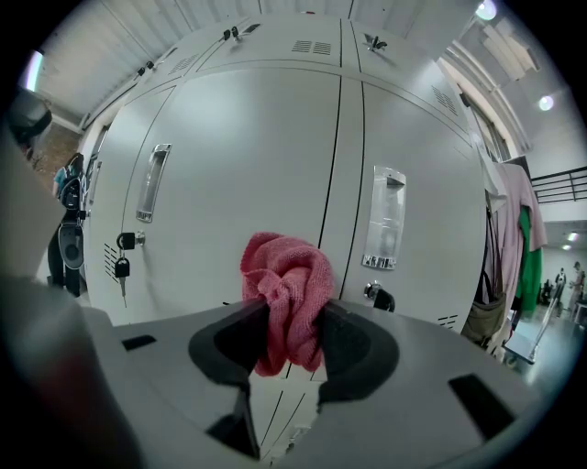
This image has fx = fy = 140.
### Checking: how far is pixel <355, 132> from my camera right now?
Maybe 12.6 centimeters.

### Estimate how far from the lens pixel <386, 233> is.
Close to 12.4 centimeters.

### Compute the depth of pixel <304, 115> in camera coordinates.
Roughly 12.7 centimeters.

